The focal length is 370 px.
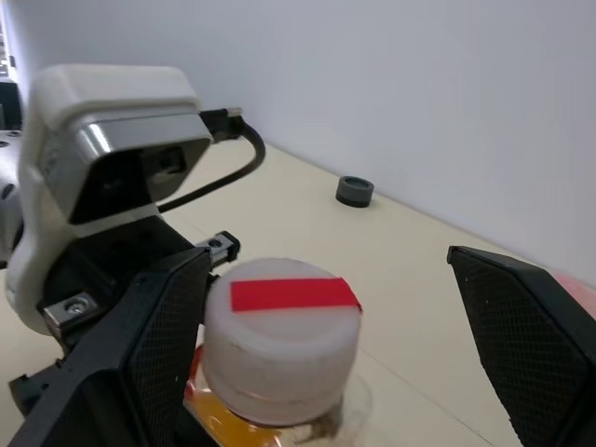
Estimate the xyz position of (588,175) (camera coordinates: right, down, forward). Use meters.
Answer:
(0.412, -0.069, 0.502)

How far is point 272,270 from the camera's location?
0.360 ft

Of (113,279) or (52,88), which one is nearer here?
(52,88)

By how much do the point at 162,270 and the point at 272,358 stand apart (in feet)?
0.106

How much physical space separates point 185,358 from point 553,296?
0.243 ft

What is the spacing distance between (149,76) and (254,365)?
88 millimetres

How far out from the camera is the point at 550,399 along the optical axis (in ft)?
0.207

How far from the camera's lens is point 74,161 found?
0.316 ft

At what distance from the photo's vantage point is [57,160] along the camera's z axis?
101 mm

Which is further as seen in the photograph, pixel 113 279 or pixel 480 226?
pixel 480 226

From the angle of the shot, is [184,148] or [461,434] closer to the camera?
[184,148]

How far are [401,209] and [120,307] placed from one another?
0.626 m

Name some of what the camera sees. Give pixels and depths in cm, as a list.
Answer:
- cap [280, 340]: 8.7 cm

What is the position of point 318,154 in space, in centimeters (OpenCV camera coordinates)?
(5.3, -14.6, 76.1)

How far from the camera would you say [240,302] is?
0.096m

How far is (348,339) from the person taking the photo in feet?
0.304

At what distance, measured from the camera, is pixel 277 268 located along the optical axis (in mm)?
110

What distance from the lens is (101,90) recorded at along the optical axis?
9.7cm
